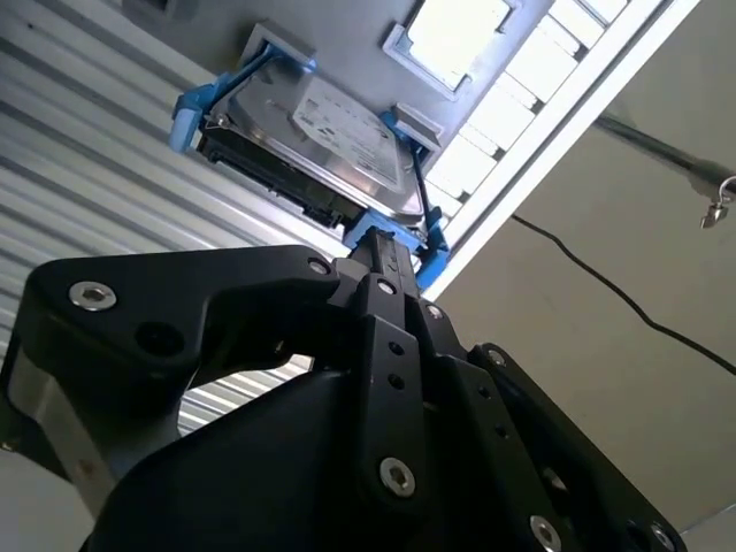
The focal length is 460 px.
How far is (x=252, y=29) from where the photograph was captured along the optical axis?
0.922 feet

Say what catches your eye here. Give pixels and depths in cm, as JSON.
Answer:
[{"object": "flat rectangular silver metal disk", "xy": [335, 131], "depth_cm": 21.7}]

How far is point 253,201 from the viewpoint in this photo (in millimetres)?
349

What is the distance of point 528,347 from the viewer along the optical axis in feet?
4.961

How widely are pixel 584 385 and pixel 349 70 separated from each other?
165.1 cm

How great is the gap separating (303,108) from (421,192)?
2.76 inches

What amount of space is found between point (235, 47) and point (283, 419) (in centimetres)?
27.9

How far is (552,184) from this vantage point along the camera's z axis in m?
1.186

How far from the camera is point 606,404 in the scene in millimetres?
1691

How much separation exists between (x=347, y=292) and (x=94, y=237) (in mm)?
326

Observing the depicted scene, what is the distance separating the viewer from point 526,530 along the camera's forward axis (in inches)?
2.52

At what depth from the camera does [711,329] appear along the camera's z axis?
149.5 cm

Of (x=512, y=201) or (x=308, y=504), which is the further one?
(x=512, y=201)

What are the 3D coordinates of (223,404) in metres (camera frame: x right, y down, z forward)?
(-0.146, 0.134, 0.468)

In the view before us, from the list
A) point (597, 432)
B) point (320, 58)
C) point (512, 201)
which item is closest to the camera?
point (320, 58)

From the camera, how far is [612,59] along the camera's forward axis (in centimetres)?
29.5

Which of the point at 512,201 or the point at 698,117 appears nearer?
the point at 512,201

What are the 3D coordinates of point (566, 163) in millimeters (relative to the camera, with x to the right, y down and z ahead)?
(510, -279, 1154)
